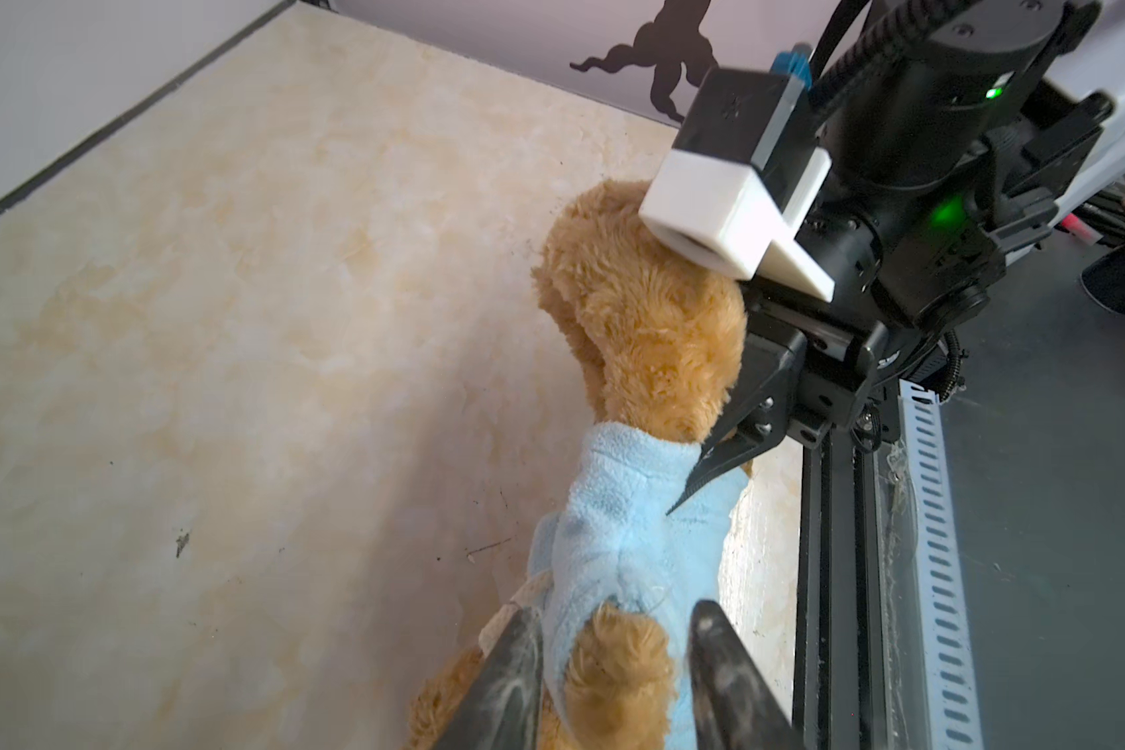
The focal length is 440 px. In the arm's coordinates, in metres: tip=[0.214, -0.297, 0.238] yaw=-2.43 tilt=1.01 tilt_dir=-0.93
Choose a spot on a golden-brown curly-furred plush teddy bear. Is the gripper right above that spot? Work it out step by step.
Golden-brown curly-furred plush teddy bear: pixel (648, 316)
Going straight down, the gripper lands at: (567, 654)
Gap right in the image ~ 0.015 m
Gap up in the image ~ 0.089 m
Image right, in the arm's axes = (cos(yaw), sin(yaw)) = (cos(-2.43), sin(-2.43)) = (-0.757, -0.653)
Image up, in the arm's axes = (-sin(yaw), cos(yaw)) = (0.653, -0.757)
Move = gap right * image right + gap up * image up = 0.015 * (-0.757, -0.653) + 0.089 * (0.653, -0.757) = (0.047, -0.077) m
New position = tip + move = (0.214, -0.297) + (0.047, -0.077) = (0.261, -0.374) m
Length of the move = sqrt(0.047**2 + (-0.077)**2) = 0.090 m
Lined up (within 0.02 m)? 0.090 >= 0.02, so no
